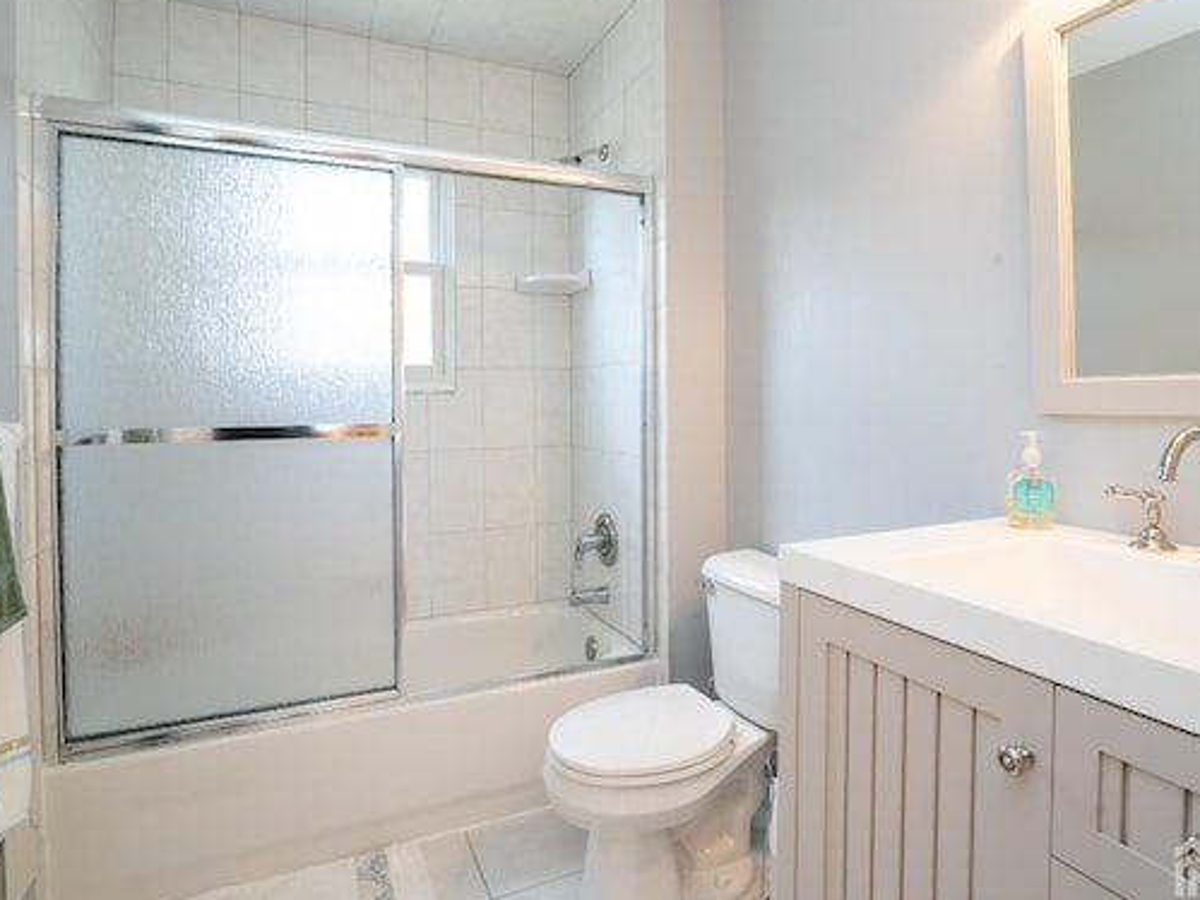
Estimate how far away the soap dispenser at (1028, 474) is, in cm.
117.6
